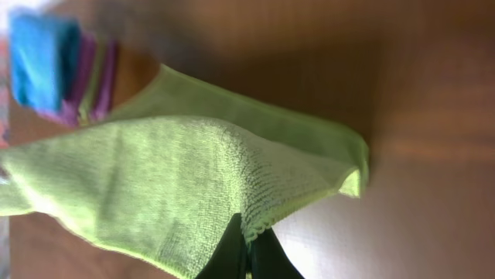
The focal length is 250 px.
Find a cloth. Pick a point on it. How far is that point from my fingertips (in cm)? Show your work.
Where the fingertips would meet: pixel (244, 230), depth ≈ 9.5 cm
Cloth: pixel (45, 35), depth ≈ 38.1 cm
Forward = object depth - fingertip depth = 38.1 - 9.5 = 28.6 cm
Right of the fingertips ≈ -30.7 cm
Down from the fingertips ≈ -19.3 cm
Distance = √(forward² + right² + down²) = √(28.6² + (-30.7)² + (-19.3)²) = 46.2 cm
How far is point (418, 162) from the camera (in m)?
0.220
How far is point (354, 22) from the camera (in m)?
0.244
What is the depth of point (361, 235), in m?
0.245
